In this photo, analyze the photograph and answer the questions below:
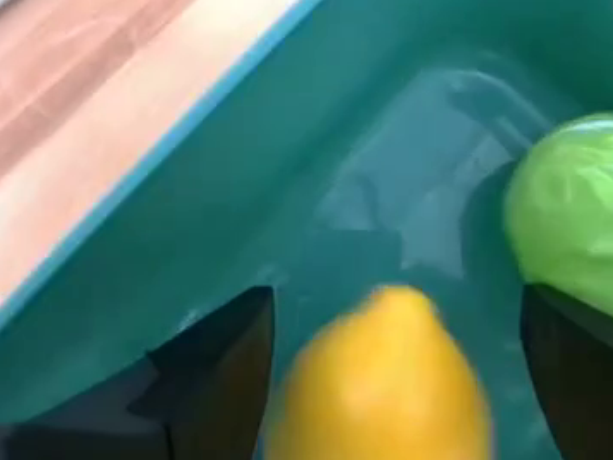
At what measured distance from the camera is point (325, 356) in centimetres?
10.5

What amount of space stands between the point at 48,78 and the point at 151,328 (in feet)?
0.255

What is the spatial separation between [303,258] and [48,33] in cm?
9.5

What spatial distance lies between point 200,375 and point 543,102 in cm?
11.9

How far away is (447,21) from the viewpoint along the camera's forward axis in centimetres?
13.6

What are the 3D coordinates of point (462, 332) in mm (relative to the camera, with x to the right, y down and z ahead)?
(41, 27, 143)

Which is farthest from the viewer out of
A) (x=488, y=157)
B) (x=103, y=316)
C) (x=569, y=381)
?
(x=488, y=157)

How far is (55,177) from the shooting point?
15.7 cm

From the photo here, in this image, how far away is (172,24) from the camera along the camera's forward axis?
0.158 m

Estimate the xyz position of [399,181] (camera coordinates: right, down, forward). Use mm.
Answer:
(25, -13, 147)

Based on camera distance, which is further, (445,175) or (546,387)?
(445,175)

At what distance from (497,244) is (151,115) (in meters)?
0.101

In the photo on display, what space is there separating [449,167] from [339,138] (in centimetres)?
3.1

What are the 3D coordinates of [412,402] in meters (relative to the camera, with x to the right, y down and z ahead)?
(0.019, 0.030, 0.097)

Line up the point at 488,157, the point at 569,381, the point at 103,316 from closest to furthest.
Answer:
the point at 569,381 → the point at 103,316 → the point at 488,157

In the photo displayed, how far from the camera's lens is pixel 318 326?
145mm

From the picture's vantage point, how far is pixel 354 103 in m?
0.137

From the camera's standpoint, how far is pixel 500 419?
14.1cm

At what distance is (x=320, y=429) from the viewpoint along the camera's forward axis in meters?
0.100

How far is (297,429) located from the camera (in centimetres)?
10.4

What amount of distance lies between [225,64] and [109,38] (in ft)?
0.112

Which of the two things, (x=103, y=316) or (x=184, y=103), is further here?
(x=184, y=103)

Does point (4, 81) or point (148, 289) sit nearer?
point (148, 289)
